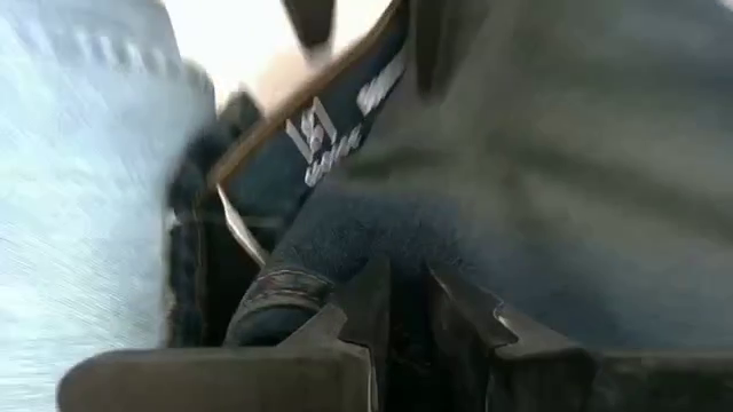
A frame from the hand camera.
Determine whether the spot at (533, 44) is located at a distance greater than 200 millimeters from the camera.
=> no
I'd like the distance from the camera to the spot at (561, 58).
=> The spot at (561, 58) is at a depth of 162 millimeters.
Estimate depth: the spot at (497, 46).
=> Along the camera's viewing axis, the spot at (497, 46) is 164 millimeters out.
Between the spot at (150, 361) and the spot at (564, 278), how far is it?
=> The distance separating the spot at (564, 278) and the spot at (150, 361) is roughly 133 millimeters.
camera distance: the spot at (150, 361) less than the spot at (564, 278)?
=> yes
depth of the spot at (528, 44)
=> The depth of the spot at (528, 44) is 164 millimeters.
